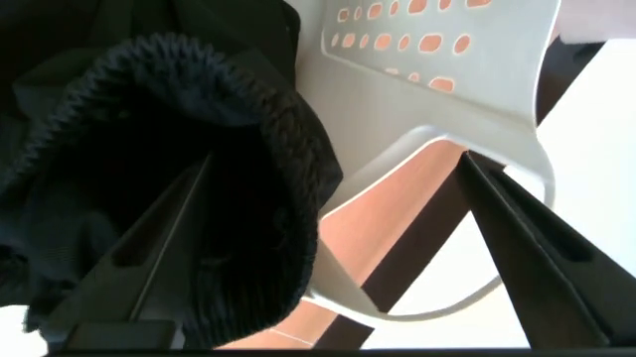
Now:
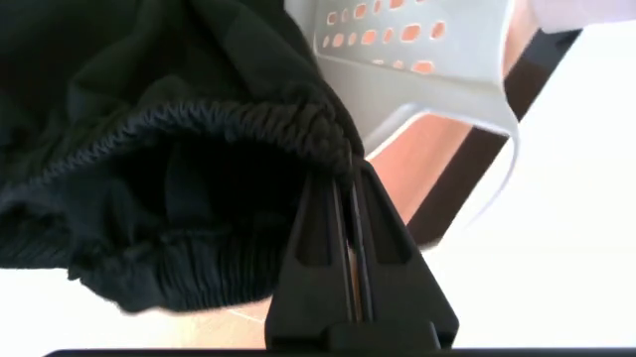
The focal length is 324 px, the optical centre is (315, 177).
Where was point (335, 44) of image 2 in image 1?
[345, 44]
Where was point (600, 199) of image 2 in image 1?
[610, 229]
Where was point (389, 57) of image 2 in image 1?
[403, 67]
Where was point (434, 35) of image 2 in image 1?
[458, 49]
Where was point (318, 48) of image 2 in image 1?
[326, 46]
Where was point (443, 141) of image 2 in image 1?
[449, 149]
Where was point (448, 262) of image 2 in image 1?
[443, 276]
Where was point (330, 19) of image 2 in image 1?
[341, 15]
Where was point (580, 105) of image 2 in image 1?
[597, 125]
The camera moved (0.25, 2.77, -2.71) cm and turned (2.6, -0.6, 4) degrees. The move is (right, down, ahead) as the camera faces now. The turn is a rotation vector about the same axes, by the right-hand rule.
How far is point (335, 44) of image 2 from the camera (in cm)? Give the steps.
Same point in image 1: (345, 44)
Lens distortion: small
Without the rotation = (345, 44) rotated by (-2.6, 0.6, -4) degrees = (339, 59)
Shift in y = 59 - 44 = 15 px
Pixels from centre = 59 - 177 = -118 px
Depth = (focal length * move down - pixels from centre * move ahead) / shift = (324 * 2.77 - (-118) * (-2.71)) / 15 = (897.48 - 319.78) / 15 = 577.7 / 15 = 38.5 cm
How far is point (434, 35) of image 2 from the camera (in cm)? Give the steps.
Same point in image 1: (458, 49)
Lens distortion: small
Without the rotation = (458, 49) rotated by (-2.6, 0.6, -4) degrees = (451, 56)
Shift in y = 56 - 35 = 21 px
Pixels from centre = 56 - 177 = -121 px
Depth = (focal length * move down - pixels from centre * move ahead) / shift = (324 * 2.77 - (-121) * (-2.71)) / 21 = (897.48 - 327.91) / 21 = 569.57 / 21 = 27.1 cm
